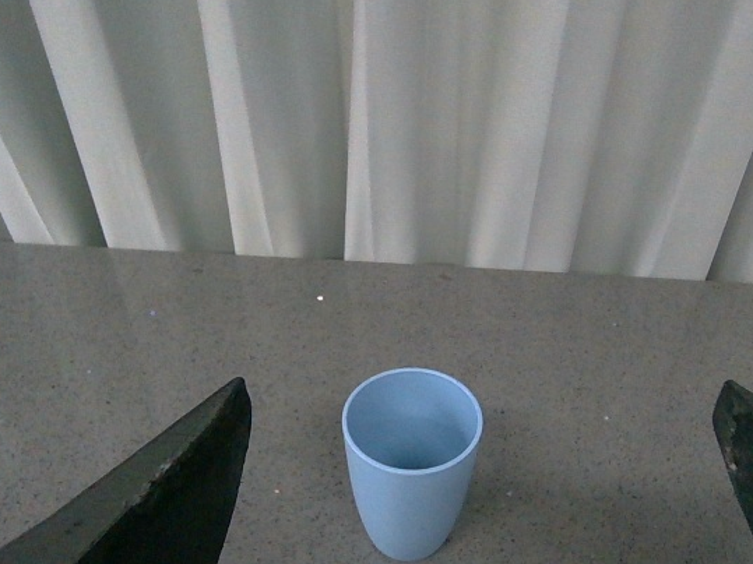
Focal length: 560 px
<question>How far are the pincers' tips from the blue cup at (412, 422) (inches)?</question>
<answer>10.9 inches</answer>
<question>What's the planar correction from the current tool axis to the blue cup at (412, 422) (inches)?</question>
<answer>0.7 inches to the left / 7.7 inches down</answer>
